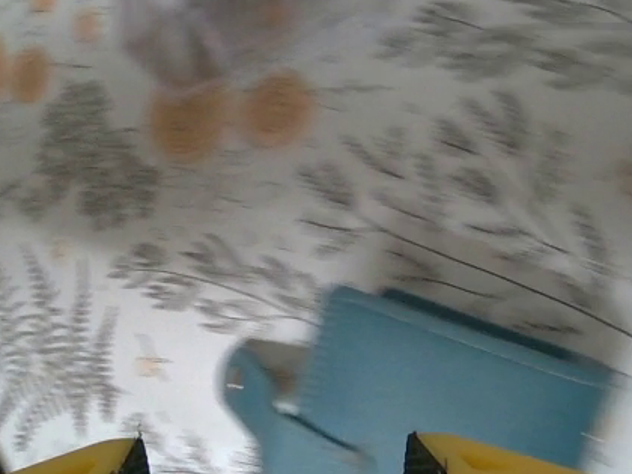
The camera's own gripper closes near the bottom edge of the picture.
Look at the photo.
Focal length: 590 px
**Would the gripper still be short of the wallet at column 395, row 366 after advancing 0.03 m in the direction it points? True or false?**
True

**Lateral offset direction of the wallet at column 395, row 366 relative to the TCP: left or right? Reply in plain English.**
The side of the gripper that the wallet at column 395, row 366 is on is the right.

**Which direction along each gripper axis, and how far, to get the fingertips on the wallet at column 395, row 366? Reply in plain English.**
Measured from the fingertips in the tool frame, the wallet at column 395, row 366 lies 0.032 m to the right, 0.025 m down and 0.057 m forward.

